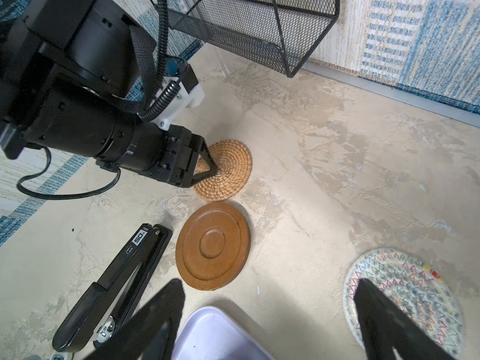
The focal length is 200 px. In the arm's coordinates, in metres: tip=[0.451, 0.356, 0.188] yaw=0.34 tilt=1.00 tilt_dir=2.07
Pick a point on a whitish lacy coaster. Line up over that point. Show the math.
Whitish lacy coaster: pixel (402, 296)
Where the gripper would land: (301, 297)
Offset right in the image: about 0.105 m
Offset up in the image: about -0.001 m
Image right, in the arm's axes = (cos(yaw), sin(yaw)) = (cos(0.34), sin(0.34)) = (0.943, 0.333)
Image up, in the arm's axes = (-sin(yaw), cos(yaw)) = (-0.333, 0.943)
Move = offset right * image right + offset up * image up = 0.105 * (0.943, 0.333) + (-0.001) * (-0.333, 0.943) = (0.099, 0.034) m
New position = tip + move = (0.451, 0.356) + (0.099, 0.034) = (0.550, 0.390) m
Length of the move = sqrt(0.099^2 + 0.034^2) = 0.105 m
Already lined up (within 0.02 m)? 0.105 >= 0.02, so no
